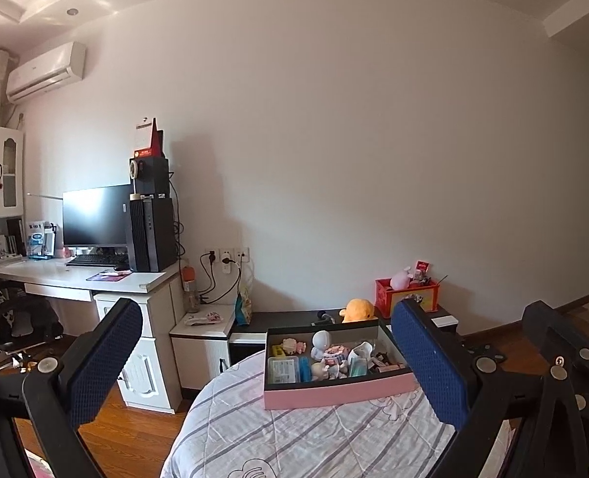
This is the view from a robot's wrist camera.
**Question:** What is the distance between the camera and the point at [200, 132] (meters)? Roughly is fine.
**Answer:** 1.6

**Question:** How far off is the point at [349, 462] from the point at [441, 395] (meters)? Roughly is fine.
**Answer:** 0.4

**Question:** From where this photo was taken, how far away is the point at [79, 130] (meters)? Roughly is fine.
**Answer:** 1.6

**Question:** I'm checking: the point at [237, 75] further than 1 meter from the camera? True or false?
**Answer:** true

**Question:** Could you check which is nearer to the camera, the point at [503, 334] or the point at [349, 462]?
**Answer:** point at [349, 462]

